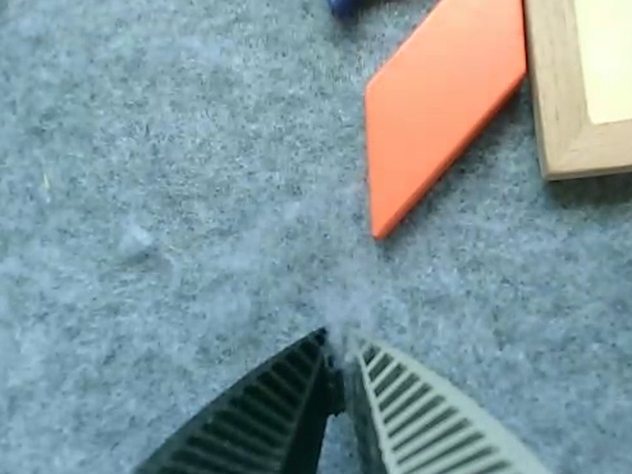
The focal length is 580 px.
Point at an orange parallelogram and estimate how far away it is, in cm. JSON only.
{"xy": [448, 89], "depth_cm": 12.6}
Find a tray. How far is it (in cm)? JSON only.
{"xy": [571, 138], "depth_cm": 12.5}
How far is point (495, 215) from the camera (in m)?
0.133
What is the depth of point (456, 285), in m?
0.133
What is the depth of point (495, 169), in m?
0.133
